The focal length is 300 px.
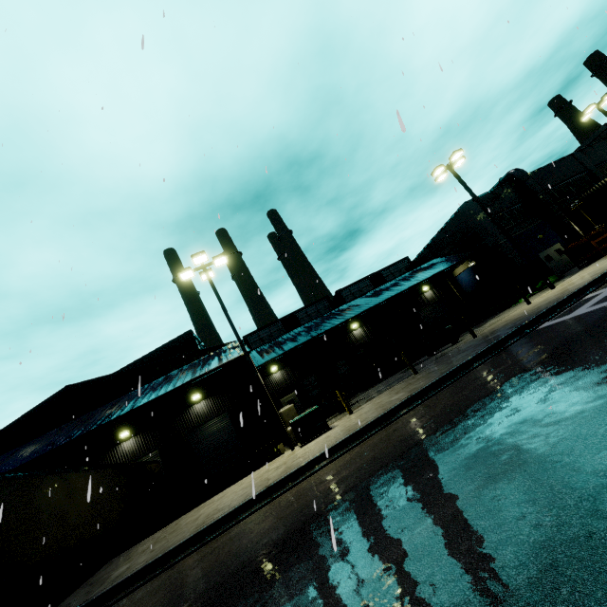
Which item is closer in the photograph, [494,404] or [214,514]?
[494,404]

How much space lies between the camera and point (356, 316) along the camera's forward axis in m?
25.2

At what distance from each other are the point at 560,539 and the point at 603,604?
0.58m

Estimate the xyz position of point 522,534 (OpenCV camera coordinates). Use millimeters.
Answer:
(1785, 1886, 2479)

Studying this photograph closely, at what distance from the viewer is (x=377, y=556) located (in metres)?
3.25

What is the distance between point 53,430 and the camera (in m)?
20.2

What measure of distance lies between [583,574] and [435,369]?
1121cm

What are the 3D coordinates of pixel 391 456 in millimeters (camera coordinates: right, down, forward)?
(1761, 3075, 6094)

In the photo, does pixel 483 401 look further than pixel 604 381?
Yes

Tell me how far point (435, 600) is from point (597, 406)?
10.1ft

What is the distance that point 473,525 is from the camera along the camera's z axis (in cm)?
288

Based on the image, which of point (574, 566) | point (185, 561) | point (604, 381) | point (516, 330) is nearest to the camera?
point (574, 566)

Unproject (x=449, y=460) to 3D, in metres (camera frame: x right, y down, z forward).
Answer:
(2.16, 2.33, 4.50)

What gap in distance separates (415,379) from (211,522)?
8983mm

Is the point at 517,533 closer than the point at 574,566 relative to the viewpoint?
No

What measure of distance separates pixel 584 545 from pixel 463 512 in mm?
1214

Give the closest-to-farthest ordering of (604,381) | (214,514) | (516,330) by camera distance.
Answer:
(604,381), (214,514), (516,330)

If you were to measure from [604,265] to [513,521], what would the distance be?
59.2ft

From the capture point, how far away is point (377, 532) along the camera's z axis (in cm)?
371

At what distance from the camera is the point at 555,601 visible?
186 centimetres

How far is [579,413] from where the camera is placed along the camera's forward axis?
375cm

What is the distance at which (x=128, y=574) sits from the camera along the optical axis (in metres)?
7.54

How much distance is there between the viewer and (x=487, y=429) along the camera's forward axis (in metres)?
4.80
